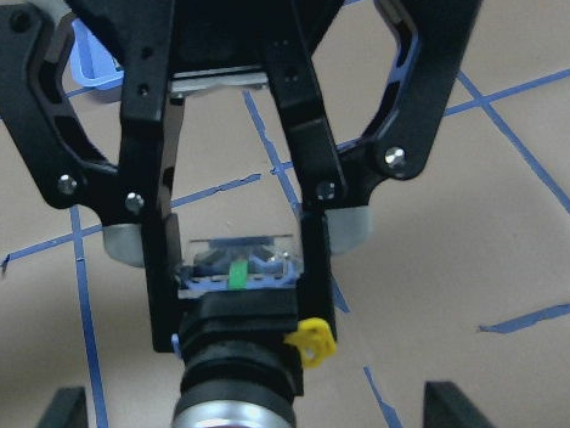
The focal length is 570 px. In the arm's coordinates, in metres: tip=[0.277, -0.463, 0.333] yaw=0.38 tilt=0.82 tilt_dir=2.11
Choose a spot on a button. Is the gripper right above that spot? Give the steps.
Button: pixel (238, 390)
Where the gripper would land: (251, 399)
Gap right in the picture: about 0.000 m
Gap up in the picture: about -0.005 m
Picture right, in the arm's axes = (cos(yaw), sin(yaw)) = (cos(0.38), sin(0.38)) = (0.929, 0.371)
Picture up, in the arm's axes = (-sin(yaw), cos(yaw)) = (-0.371, 0.929)
Move = gap right * picture right + gap up * picture up = 0.000 * (0.929, 0.371) + (-0.005) * (-0.371, 0.929) = (0.002, -0.005) m
Goal = tip + move = (0.277, -0.463) + (0.002, -0.005) = (0.279, -0.468) m
Distance to move = sqrt(0.002^2 + (-0.005)^2) = 0.005 m
Lined up (within 0.02 m)? 0.005 < 0.02, so yes
